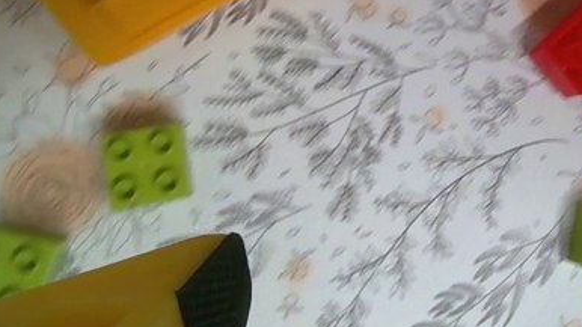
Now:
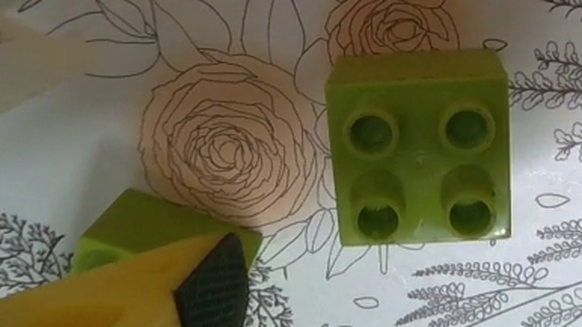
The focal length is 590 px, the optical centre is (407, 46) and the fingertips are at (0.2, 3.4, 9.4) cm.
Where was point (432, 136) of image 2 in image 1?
[147, 151]
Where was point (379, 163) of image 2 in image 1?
[124, 167]
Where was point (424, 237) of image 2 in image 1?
[148, 200]
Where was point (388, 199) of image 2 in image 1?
[129, 181]
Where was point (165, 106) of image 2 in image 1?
[17, 173]
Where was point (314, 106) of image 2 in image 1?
[97, 162]
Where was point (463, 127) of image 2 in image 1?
[161, 144]
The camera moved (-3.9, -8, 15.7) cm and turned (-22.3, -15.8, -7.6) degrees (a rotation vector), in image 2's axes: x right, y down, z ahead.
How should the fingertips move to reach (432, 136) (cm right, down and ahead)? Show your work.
In image 1: (147, 151)
Lens distortion: small
With the camera's turn undone = (147, 151) rotated by (22.3, 15.8, 7.6) degrees = (327, -105)
Disparity in y = -105 - 136 = -241 px
Pixels from centre = -105 - 46 = -151 px
Depth = (focal length × move down - pixels from centre × move ahead) / disparity = (590 × (-8) - (-151) × 15.7) / (-241) = (-4720 - (-2370.7)) / (-241) = -2349.3 / (-241) = 9.7 cm
Right of the camera = (x - centre x) × depth / focal length = (432 - 407) × 9.7 / 590 = 0.4 cm
Down from the camera = (y - centre y) × depth / focal length = (136 - 46) × 9.7 / 590 = 1.5 cm
From the fingertips = (right, down, depth) - fingertips = (0.4, 1.5, 9.7) - (0.2, 3.4, 9.4) = (0.2, -1.9, 0.3) cm
Would closing now pinch that exact spot? maybe
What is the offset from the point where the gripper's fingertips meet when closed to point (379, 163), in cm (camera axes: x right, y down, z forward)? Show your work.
In image 1: (124, 167)
Lens distortion: small
With the camera's turn undone = (124, 167) rotated by (22.3, 15.8, 7.6) degrees = (307, -92)
Disparity in y = -92 - 163 = -255 px
Pixels from centre = -92 - 46 = -138 px
Depth = (focal length × move down - pixels from centre × move ahead) / disparity = (590 × (-8) - (-138) × 15.7) / (-255) = (-4720 - (-2166.6)) / (-255) = -2553.4 / (-255) = 10.0 cm
Right of the camera = (x - centre x) × depth / focal length = (379 - 407) × 10.0 / 590 = -0.5 cm
Down from the camera = (y - centre y) × depth / focal length = (163 - 46) × 10.0 / 590 = 2.0 cm
From the fingertips = (right, down, depth) - fingertips = (-0.5, 2.0, 10.0) - (0.2, 3.4, 9.4) = (-0.7, -1.4, 0.6) cm
Would closing now pinch that exact spot? maybe
